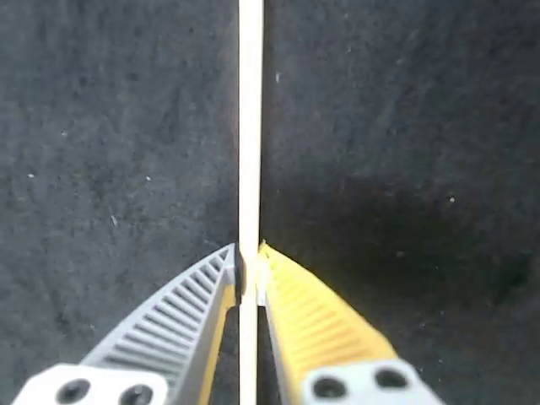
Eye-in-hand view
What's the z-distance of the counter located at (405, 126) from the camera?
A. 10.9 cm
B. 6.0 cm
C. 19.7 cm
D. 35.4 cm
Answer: A. 10.9 cm
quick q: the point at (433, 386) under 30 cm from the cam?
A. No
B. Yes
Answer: B. Yes
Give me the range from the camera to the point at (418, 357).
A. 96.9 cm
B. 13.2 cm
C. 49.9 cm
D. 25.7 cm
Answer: B. 13.2 cm
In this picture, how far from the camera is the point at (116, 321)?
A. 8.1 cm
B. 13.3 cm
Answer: B. 13.3 cm
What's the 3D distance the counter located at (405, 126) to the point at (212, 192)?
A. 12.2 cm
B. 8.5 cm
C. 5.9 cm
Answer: C. 5.9 cm
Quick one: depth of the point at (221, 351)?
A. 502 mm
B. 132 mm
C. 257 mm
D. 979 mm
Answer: B. 132 mm
